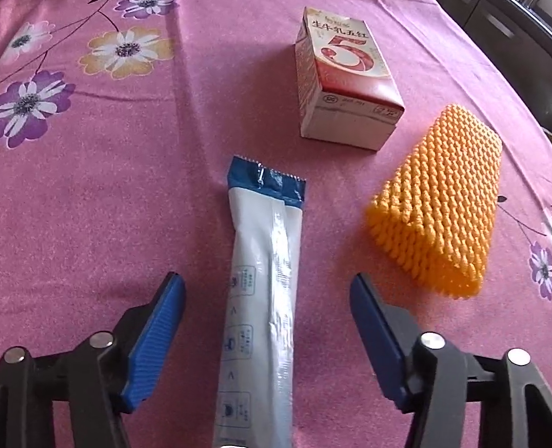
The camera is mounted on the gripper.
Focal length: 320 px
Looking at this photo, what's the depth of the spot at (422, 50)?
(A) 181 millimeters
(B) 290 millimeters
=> (B) 290 millimeters
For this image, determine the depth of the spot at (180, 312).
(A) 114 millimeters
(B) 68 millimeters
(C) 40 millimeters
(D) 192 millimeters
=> (A) 114 millimeters
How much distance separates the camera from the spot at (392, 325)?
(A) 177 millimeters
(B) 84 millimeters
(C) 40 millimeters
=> (B) 84 millimeters
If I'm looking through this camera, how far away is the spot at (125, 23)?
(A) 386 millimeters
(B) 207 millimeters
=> (B) 207 millimeters
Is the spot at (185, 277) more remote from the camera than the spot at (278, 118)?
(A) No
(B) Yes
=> (A) No
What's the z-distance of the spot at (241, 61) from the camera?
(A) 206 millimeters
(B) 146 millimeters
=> (A) 206 millimeters
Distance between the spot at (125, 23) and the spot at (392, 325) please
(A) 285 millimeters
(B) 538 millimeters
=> (A) 285 millimeters
